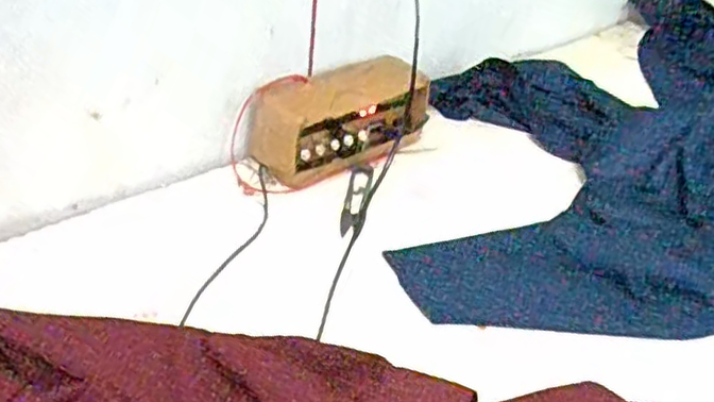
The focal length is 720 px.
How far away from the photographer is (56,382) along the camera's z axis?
17.15 inches

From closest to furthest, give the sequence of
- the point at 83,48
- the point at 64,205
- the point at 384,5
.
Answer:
the point at 83,48, the point at 64,205, the point at 384,5

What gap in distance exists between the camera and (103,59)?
60.4cm

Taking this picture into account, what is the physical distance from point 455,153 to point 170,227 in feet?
1.042

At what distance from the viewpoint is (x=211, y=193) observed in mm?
684

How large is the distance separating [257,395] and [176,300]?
5.90 inches

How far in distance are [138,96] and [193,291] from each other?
0.619 feet

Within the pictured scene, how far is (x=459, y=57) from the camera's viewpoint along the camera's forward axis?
0.908m

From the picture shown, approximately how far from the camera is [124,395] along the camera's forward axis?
0.440m

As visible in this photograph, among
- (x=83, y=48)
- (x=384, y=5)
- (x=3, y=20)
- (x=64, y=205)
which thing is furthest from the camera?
(x=384, y=5)

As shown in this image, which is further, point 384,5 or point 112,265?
point 384,5

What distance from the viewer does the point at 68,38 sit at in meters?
0.577

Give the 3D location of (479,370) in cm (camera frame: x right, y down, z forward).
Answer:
(9.1, 12.6, 53.3)

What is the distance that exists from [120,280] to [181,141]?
0.167m

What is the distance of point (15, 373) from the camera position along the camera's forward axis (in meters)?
0.432

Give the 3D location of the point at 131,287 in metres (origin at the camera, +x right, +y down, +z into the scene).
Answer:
(-0.182, 0.070, 0.578)

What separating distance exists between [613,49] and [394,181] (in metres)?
0.500

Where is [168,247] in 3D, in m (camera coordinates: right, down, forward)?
(-0.162, 0.040, 0.615)

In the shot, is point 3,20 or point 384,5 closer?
point 3,20

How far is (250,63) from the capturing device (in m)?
0.698

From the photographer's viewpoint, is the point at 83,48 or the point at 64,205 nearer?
the point at 83,48

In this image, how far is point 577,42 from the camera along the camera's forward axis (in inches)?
40.92

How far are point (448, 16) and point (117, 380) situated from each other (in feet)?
1.960
